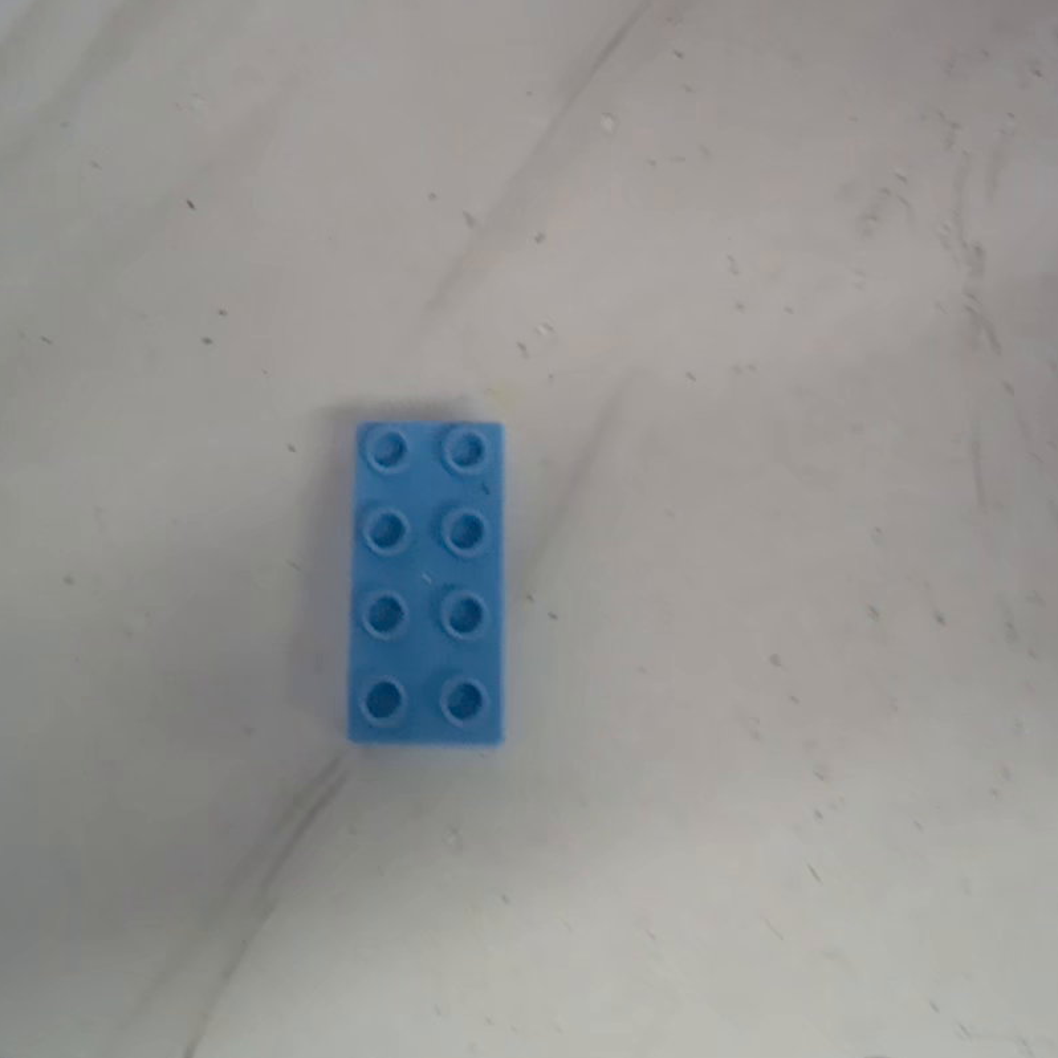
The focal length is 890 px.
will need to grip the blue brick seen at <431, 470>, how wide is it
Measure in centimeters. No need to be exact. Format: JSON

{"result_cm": 3}

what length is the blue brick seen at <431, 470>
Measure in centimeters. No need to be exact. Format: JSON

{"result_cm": 6}

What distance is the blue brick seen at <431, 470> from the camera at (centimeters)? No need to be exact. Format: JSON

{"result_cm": 19}

